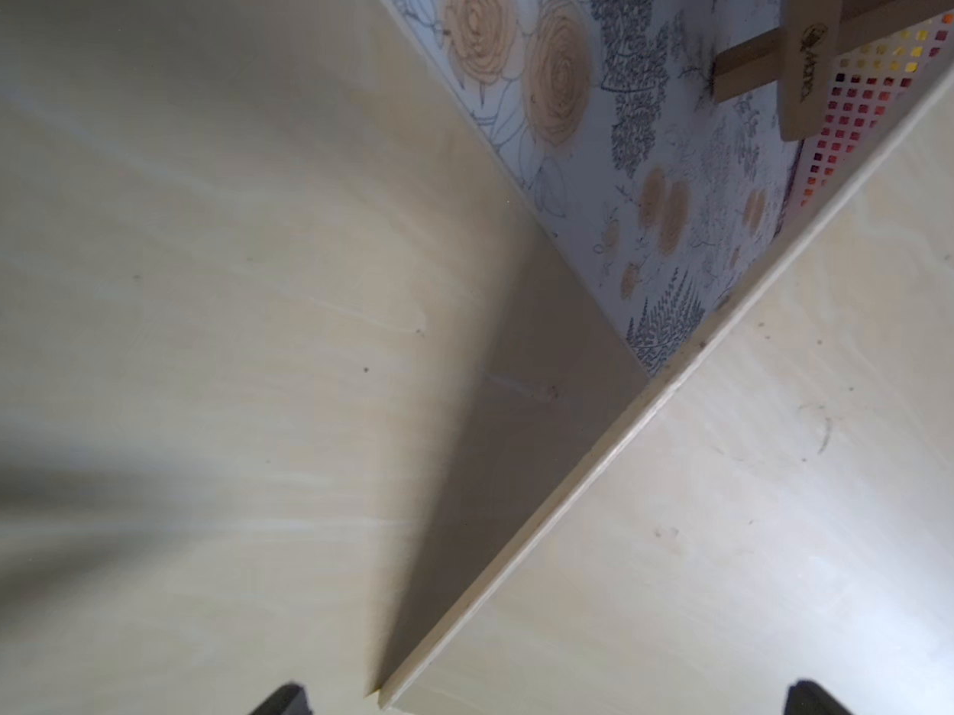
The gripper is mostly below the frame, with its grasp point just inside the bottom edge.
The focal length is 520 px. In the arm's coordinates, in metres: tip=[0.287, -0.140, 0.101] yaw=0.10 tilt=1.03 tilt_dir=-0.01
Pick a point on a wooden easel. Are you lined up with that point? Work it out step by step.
Wooden easel: at (836, 22)
Spot straight below the gripper: (294, 547)
Error right in the image: about 0.257 m
Error up in the image: about 0.107 m
Image right, in the arm's axes = (cos(yaw), sin(yaw)) = (cos(0.10), sin(0.10)) = (0.995, 0.100)
Image up, in the arm's axes = (-sin(yaw), cos(yaw)) = (-0.100, 0.995)
Move = error right * image right + error up * image up = 0.257 * (0.995, 0.100) + 0.107 * (-0.100, 0.995) = (0.245, 0.132) m
Goal = tip + move = (0.287, -0.140) + (0.245, 0.132) = (0.532, -0.008) m
Distance to move = sqrt(0.245^2 + 0.132^2) = 0.278 m
Lined up (within 0.02 m)? 0.278 >= 0.02, so no
